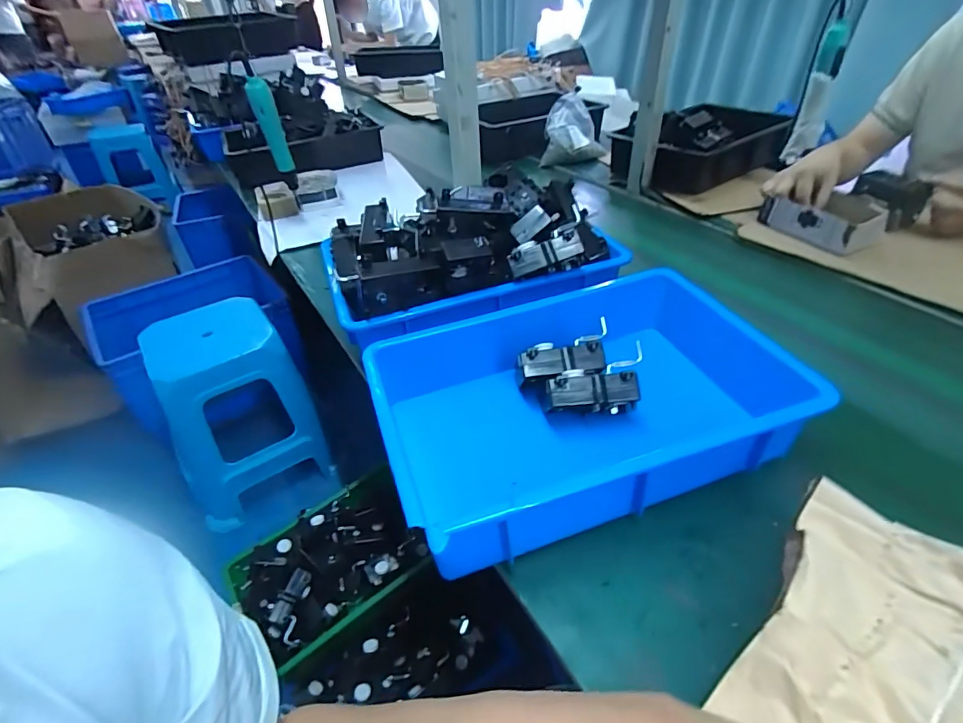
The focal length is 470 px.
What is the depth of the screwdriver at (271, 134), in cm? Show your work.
Edge pixels: (245, 61), (296, 190)
True size parallel to the image plane ≈ 25.7 cm
Apparent size = sqrt((296 - 245)^2 + (190 - 61)^2) = 139 px
Depth = focal length * true size / apparent size = 470 * 25.7 / 139 = 86.9 cm
